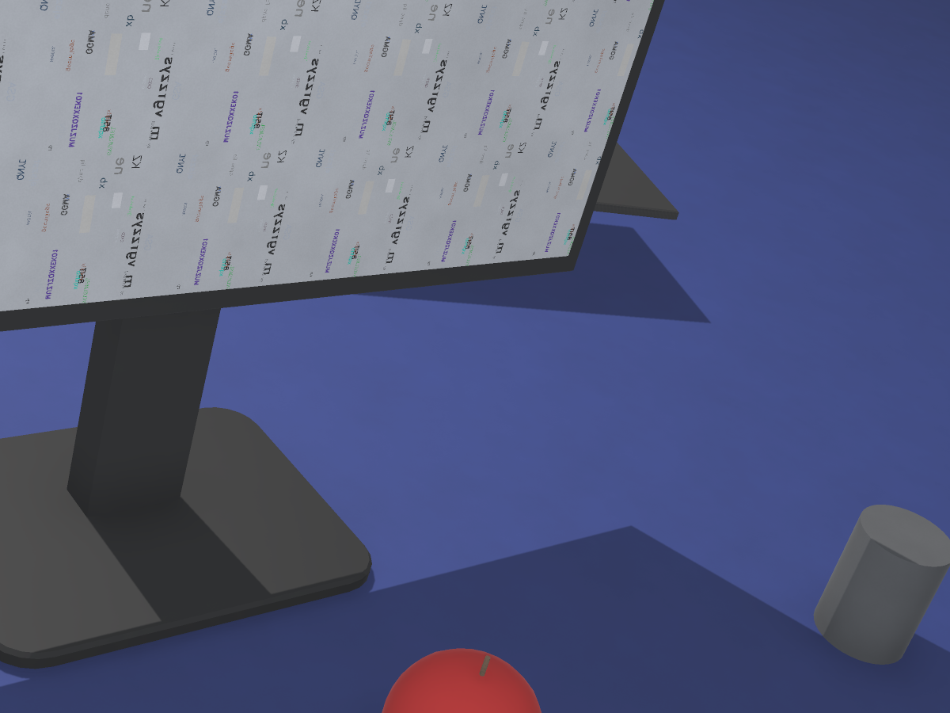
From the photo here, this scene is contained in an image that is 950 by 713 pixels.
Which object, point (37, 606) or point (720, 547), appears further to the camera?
point (720, 547)

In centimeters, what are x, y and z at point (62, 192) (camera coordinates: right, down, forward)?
(-18.2, -7.2, 68.7)

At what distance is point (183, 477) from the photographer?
844mm

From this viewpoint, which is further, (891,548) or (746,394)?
(746,394)

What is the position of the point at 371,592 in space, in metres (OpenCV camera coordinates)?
(-0.056, 0.128, 0.843)

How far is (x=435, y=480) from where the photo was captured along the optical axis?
37.53 inches

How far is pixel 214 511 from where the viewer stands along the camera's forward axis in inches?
33.49

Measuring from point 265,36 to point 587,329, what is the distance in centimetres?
52.8

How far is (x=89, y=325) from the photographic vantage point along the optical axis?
998 mm

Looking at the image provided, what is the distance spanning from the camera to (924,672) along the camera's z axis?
3.012 feet

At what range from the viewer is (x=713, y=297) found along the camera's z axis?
4.268 ft

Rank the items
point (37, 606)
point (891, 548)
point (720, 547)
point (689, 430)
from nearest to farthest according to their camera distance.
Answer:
point (37, 606) < point (891, 548) < point (720, 547) < point (689, 430)

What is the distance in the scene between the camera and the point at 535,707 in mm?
708

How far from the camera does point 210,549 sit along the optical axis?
0.821m

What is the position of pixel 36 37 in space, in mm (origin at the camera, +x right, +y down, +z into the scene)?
(-181, -131, 638)

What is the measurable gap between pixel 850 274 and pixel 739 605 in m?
0.581

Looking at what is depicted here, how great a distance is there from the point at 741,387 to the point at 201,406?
42.9cm

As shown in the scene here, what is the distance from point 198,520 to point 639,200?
515 millimetres

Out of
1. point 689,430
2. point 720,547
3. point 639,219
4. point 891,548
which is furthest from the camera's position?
point 639,219

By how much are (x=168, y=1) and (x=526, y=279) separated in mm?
600

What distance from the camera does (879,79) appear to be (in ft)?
6.712

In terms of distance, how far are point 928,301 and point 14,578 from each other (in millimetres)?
935
